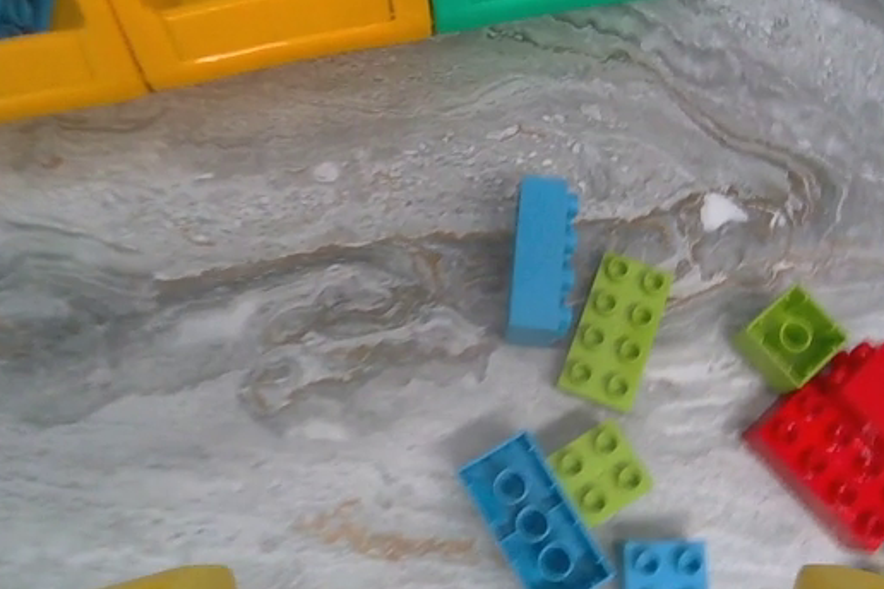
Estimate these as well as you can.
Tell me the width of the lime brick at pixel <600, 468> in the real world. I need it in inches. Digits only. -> 1.2
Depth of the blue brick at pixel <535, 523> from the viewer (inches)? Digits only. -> 10.0
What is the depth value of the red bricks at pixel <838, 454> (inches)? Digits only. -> 10.5
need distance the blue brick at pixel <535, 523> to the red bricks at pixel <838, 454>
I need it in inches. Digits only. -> 4.9
